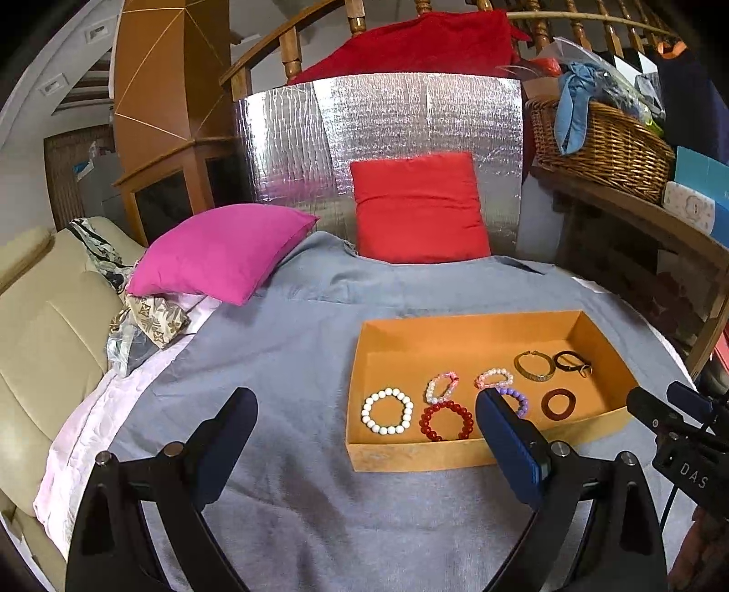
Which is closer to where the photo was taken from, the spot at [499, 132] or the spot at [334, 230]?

spot at [499, 132]

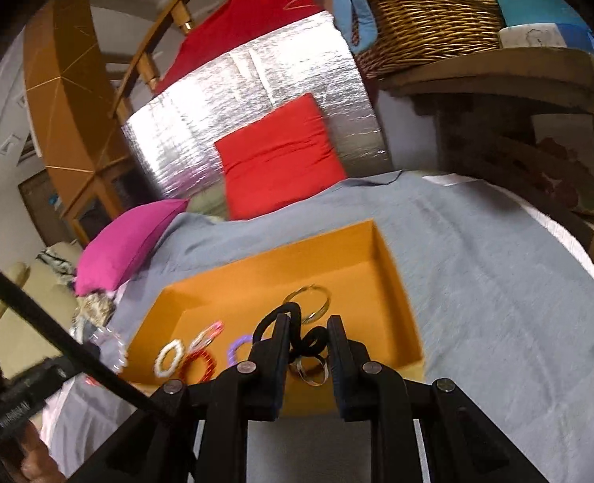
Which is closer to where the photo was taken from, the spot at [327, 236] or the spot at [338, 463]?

spot at [338, 463]

